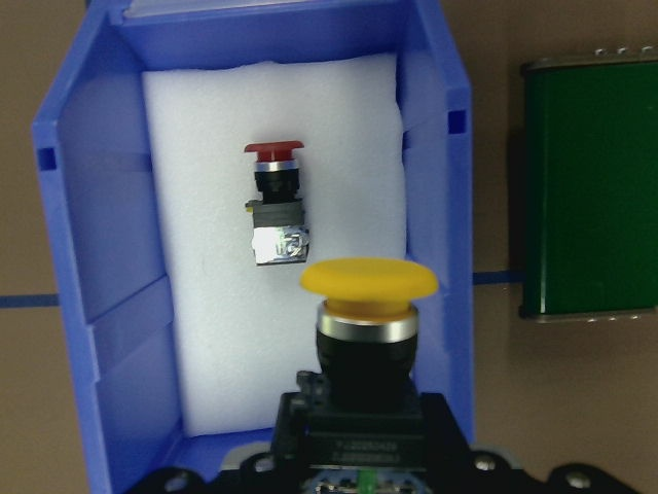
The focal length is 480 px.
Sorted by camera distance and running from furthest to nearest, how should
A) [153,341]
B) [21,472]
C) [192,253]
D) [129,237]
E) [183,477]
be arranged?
1. [21,472]
2. [192,253]
3. [153,341]
4. [129,237]
5. [183,477]

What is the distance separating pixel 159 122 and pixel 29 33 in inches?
4.82

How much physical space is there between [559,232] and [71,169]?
0.917 feet

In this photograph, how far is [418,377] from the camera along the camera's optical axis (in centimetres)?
30.7

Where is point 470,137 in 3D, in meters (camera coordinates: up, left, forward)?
(0.052, -0.065, 0.223)

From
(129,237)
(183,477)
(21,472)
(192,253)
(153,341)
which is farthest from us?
(21,472)

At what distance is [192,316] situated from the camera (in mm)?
346

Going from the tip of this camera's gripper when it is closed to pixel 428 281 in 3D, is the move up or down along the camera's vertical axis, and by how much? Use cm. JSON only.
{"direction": "up", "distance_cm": 4.8}

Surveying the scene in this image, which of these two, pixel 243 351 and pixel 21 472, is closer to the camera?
pixel 243 351

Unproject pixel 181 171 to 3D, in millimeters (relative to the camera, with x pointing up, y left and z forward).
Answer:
(54, 104, 331)

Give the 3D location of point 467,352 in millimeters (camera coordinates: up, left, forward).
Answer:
(-52, -68, 238)

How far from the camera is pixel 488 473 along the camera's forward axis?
10.9 cm

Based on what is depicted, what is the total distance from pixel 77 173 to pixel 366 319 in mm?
185

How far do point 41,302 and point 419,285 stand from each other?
0.34 m

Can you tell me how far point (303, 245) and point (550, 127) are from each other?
168 mm

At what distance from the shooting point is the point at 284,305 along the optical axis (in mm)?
346

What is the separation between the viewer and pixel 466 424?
0.798ft

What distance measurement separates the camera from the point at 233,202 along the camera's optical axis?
33.5 cm

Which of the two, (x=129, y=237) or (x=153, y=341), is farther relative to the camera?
(x=153, y=341)

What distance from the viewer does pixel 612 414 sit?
1.283 feet

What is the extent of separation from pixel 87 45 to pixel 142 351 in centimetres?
17.9

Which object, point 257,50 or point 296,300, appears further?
point 296,300

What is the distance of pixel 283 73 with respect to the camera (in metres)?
0.32

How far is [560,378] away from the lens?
0.39m

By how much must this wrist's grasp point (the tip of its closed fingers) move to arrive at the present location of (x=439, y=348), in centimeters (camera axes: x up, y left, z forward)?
(0.5, -4.4, 9.1)

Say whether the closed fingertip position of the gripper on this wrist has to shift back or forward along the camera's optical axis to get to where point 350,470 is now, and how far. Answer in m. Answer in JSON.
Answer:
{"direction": "back", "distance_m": 0.039}

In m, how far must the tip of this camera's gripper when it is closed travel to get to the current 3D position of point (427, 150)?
0.16
